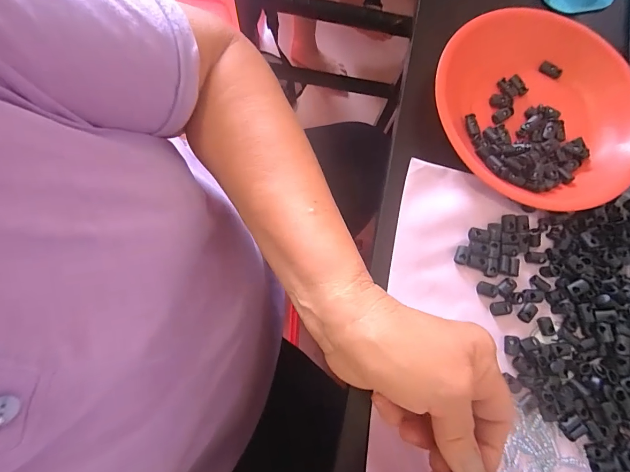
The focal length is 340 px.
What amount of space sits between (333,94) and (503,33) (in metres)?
0.926

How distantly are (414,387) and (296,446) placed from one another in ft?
1.306

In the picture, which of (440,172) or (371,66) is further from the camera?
(371,66)

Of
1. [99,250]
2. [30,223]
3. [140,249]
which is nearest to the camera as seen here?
[30,223]

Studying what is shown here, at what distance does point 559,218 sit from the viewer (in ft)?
0.911

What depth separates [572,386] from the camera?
0.255m

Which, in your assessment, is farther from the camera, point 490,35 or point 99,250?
point 490,35

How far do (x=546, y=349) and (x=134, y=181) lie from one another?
1.044 feet

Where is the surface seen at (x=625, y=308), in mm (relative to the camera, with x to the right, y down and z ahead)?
(250, 58, 264)

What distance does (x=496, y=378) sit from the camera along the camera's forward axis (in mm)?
187

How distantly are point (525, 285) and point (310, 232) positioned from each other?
19.5cm

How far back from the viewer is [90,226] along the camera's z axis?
171mm

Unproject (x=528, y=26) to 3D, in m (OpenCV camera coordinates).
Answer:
(0.204, -0.200, 0.316)

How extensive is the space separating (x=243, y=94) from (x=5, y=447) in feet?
0.733

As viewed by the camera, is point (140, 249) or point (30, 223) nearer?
point (30, 223)

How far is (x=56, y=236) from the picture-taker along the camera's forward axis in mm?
159

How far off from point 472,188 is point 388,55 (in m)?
1.104

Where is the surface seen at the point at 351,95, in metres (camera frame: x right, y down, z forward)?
(0.129, -0.490, 1.178)

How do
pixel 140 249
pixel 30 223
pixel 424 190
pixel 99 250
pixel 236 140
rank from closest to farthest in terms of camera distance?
pixel 30 223
pixel 99 250
pixel 140 249
pixel 236 140
pixel 424 190

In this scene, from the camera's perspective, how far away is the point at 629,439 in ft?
0.804

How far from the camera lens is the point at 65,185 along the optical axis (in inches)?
6.36

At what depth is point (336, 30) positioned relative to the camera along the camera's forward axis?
1155 mm

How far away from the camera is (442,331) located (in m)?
0.180
